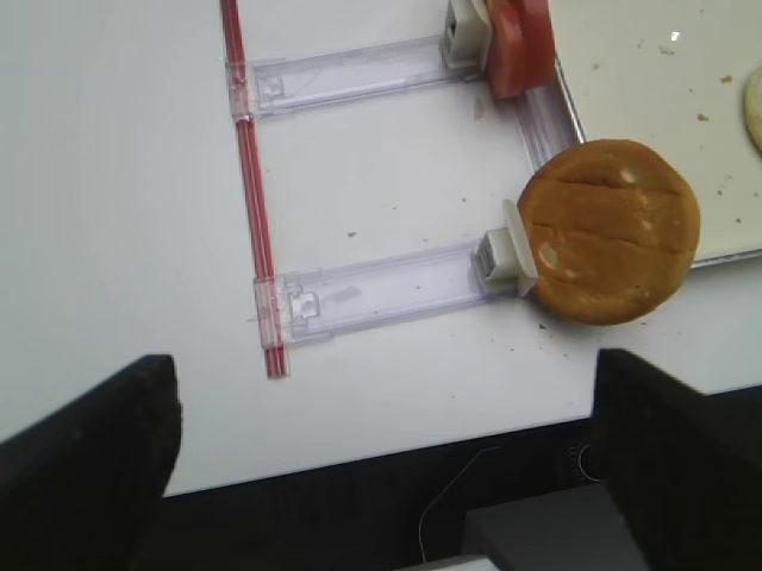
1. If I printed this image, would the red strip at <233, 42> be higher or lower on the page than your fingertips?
higher
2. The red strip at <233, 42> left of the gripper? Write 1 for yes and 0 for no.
1
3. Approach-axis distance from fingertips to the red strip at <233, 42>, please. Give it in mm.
291 millimetres
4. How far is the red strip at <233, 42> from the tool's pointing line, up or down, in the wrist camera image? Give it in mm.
up 62 millimetres
